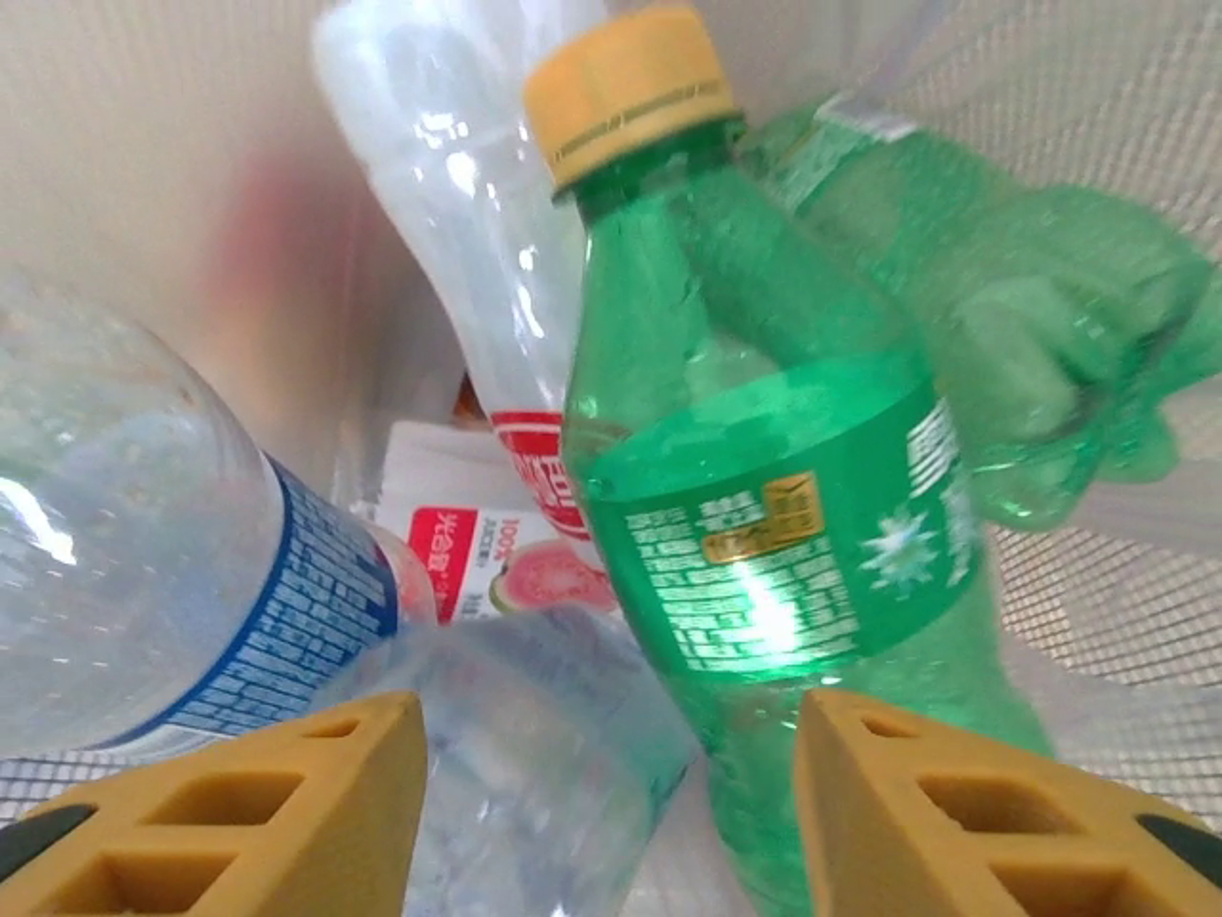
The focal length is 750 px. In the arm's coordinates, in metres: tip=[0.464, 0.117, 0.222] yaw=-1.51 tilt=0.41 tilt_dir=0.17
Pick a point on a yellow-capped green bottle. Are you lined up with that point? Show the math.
Yellow-capped green bottle: at (764, 554)
Going straight down, the gripper lands at: (621, 650)
Gap right in the image ≈ 0.021 m
Gap up in the image ≈ 0.019 m
Image right, in the arm's axes = (cos(yaw), sin(yaw)) = (cos(-1.51), sin(-1.51)) = (0.061, -0.998)
Image up, in the arm's axes = (-sin(yaw), cos(yaw)) = (0.998, 0.061)
Move = gap right · image right + gap up · image up = 0.021 · (0.061, -0.998) + 0.019 · (0.998, 0.061) = (0.020, -0.020) m
Goal = tip + move = (0.464, 0.117) + (0.020, -0.020) = (0.484, 0.097) m
Length of the move = √(0.020² + (-0.020)²) = 0.028 m
Lined up (within 0.02 m)? 0.028 ≥ 0.02, so no
